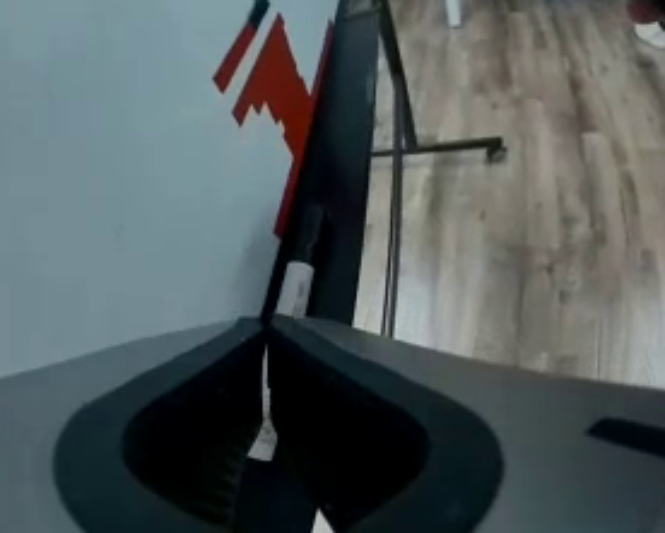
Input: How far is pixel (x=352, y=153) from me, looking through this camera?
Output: Roughly 26 cm from the viewpoint.
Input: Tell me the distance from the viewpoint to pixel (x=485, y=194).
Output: About 112 cm from the camera.
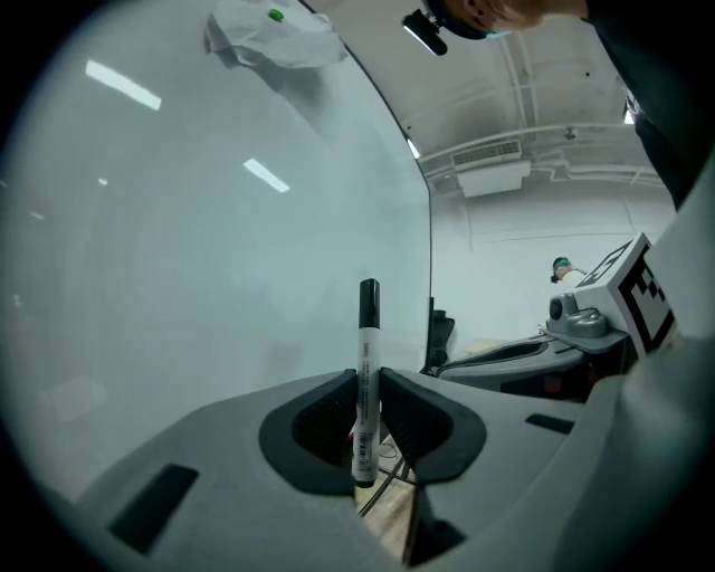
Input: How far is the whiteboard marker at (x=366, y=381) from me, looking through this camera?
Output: Roughly 11 cm from the viewpoint.
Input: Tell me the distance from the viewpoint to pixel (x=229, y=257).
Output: About 12 cm from the camera.
